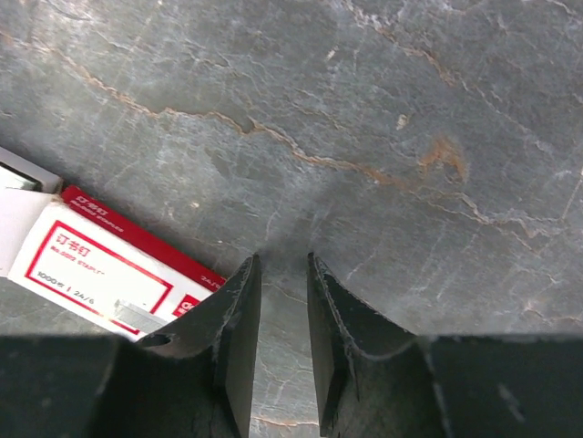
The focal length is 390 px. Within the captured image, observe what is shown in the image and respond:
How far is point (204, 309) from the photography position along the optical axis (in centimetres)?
9.2

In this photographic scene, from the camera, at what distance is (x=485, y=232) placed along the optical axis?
15.3 cm

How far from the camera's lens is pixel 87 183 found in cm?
13.7

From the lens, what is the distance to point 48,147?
13.1 cm

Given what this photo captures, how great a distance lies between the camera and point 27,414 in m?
0.030

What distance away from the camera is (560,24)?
0.413ft

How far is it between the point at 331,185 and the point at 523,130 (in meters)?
0.070

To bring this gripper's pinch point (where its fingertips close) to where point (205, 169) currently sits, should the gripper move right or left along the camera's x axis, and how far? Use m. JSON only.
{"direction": "left", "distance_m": 0.027}

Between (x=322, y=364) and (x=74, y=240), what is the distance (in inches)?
3.45

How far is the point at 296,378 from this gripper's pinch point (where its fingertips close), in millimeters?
61

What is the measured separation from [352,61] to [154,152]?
0.237 feet

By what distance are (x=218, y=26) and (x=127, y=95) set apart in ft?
0.121

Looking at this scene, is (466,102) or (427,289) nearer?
(466,102)

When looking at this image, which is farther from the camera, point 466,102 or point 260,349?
point 260,349

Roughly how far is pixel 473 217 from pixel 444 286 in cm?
3.1

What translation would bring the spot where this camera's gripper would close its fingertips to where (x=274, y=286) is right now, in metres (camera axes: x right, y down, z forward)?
(-0.004, 0.010, 0.008)

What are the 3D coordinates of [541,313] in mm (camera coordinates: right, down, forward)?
(108, 41, 170)

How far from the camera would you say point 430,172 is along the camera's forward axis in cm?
14.2

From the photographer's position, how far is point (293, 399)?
0.594 feet

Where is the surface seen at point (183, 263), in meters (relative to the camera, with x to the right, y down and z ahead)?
(-0.039, 0.016, 0.141)

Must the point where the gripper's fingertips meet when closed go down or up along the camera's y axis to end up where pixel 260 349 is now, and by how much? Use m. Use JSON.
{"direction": "down", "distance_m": 0.039}

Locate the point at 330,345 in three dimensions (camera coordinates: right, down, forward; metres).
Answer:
(0.008, 0.026, 0.080)

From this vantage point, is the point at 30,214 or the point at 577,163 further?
the point at 577,163

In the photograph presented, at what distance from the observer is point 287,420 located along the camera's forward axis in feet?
0.610

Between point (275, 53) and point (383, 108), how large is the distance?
40mm
